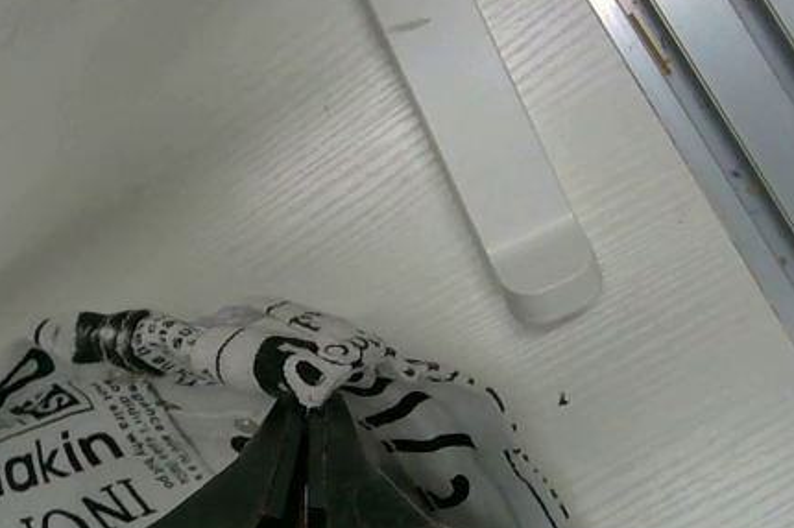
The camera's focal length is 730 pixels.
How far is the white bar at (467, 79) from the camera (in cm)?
22.1
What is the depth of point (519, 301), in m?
0.220
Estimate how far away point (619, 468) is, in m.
0.242
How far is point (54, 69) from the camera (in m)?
0.259
